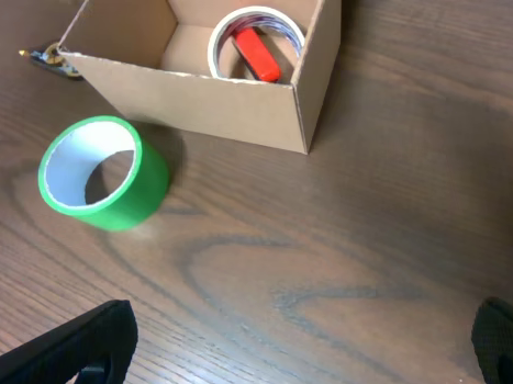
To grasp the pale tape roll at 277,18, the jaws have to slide left.
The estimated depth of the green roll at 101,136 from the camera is 31.9 cm.
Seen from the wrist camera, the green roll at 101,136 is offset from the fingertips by 18.2 cm to the left.
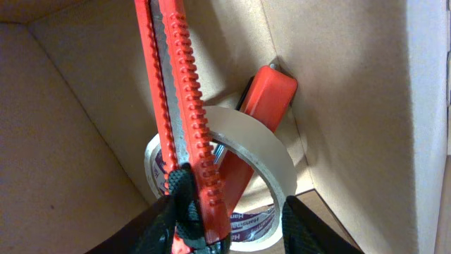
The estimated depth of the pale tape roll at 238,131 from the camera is 10.0 cm.
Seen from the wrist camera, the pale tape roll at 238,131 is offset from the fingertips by 0.5 cm to the right.
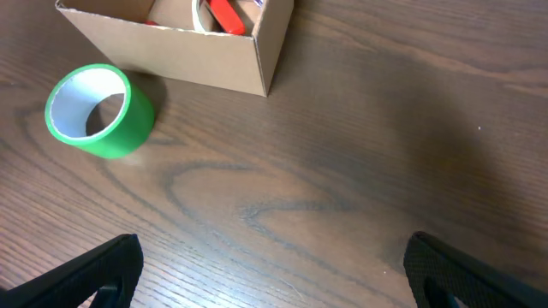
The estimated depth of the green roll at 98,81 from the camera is 30.3 cm.
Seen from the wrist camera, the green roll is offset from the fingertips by 19.2 cm to the left.
